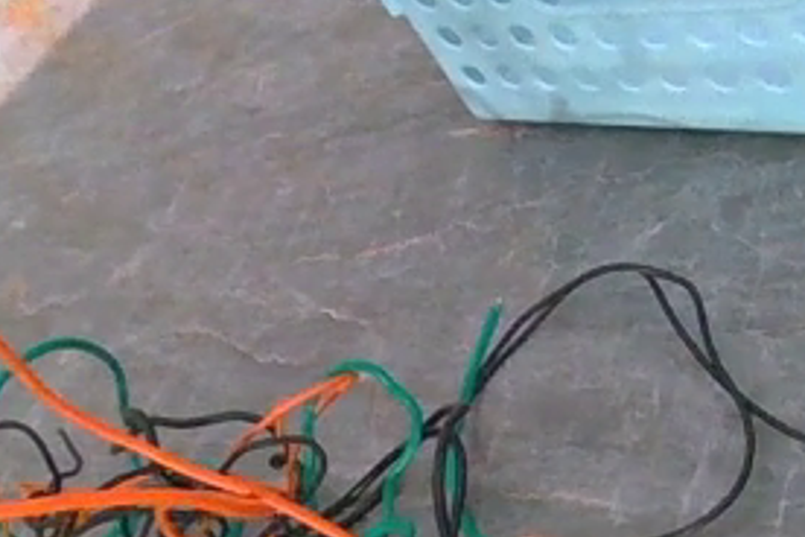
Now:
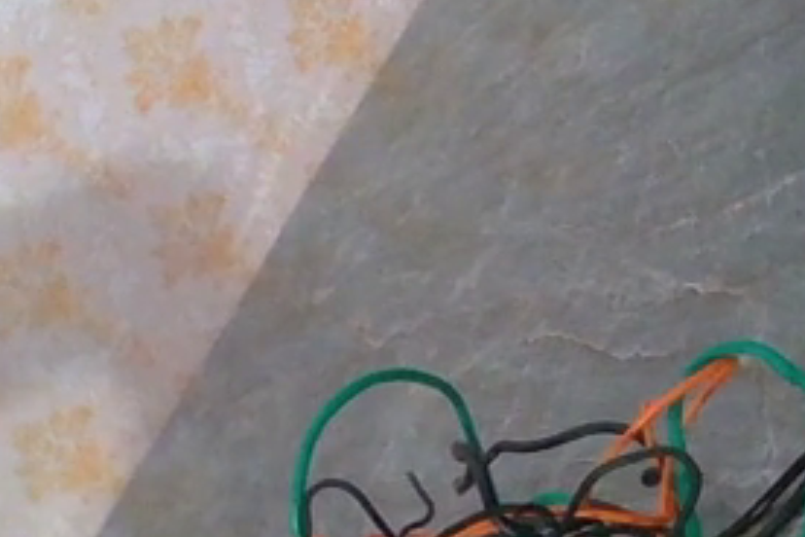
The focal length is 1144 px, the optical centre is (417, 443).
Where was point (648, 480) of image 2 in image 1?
[275, 462]
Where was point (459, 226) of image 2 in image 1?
[124, 216]
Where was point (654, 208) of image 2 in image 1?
[304, 240]
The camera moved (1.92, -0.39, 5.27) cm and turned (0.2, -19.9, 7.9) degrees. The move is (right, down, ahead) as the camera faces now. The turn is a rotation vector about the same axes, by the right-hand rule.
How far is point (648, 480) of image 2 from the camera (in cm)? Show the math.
Match in image 1: (275, 462)
Lens distortion: small
With the camera's turn undone = (275, 462) rotated by (-0.2, 19.9, -7.9) degrees = (681, 458)
Disparity in x = 681 − 648 = 33 px
Pixels from centre = 681 − 417 = 264 px
Depth = (focal length × move right − pixels from centre × move ahead) / disparity = (1144 × 1.92 − 264 × 5.27) / 33 = (2196.48 − 1391.28) / 33 = 805.2 / 33 = 24.4 cm
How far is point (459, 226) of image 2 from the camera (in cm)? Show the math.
Match in image 1: (124, 216)
Lens distortion: small
With the camera's turn undone = (124, 216) rotated by (-0.2, 19.9, -7.9) degrees = (500, 241)
Disparity in x = 500 − 459 = 41 px
Pixels from centre = 500 − 417 = 83 px
Depth = (focal length × move right − pixels from centre × move ahead) / disparity = (1144 × 1.92 − 83 × 5.27) / 41 = (2196.48 − 437.41) / 41 = 1759.07 / 41 = 42.9 cm
